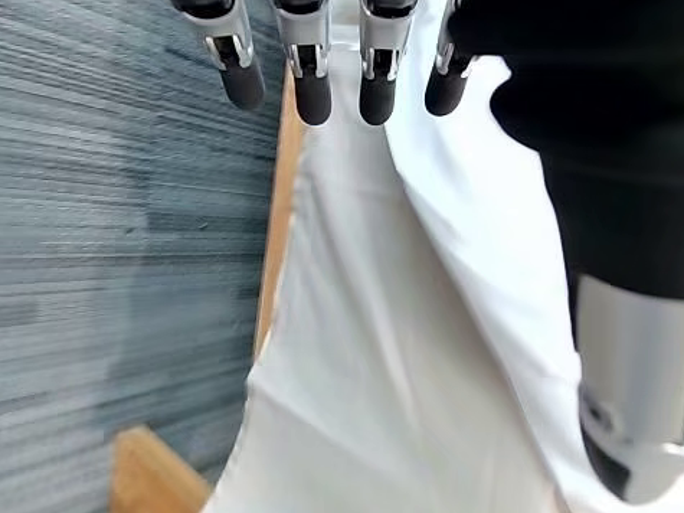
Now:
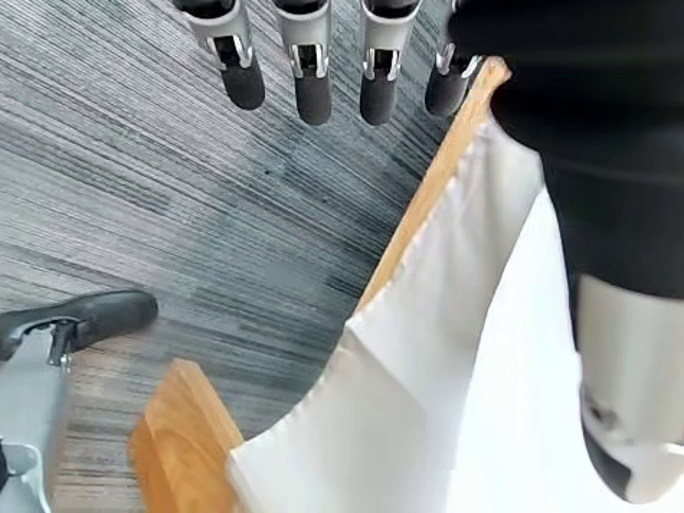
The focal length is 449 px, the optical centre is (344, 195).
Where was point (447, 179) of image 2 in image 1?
[288, 215]
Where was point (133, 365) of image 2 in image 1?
[80, 459]
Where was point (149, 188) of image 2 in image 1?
[6, 305]
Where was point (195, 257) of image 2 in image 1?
[91, 342]
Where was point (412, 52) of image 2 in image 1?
hidden
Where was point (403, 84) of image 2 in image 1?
hidden
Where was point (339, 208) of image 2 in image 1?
[221, 228]
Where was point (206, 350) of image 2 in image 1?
[146, 411]
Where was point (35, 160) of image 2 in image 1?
out of view
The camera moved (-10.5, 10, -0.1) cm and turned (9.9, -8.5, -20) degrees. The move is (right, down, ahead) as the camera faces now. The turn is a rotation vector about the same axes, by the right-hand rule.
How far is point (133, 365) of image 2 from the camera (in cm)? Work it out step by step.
Same point in image 1: (80, 459)
Lens distortion: small
With the camera's turn undone = (80, 459) rotated by (-9.9, 8.5, 20) degrees = (55, 442)
Shift in x = 55 - 133 = -78 px
Pixels from centre = 55 - 344 = -289 px
Depth = (focal length · move right - pixels from centre · move ahead) / shift = (449 · (-10.5) - (-289) · (-0.1)) / (-78) = (-4714.5 - 28.9) / (-78) = -4743.4 / (-78) = 60.8 cm
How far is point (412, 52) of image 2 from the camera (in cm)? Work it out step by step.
Same point in image 1: hidden, so can't triangulate
Depth by eye ≈ 70.5 cm
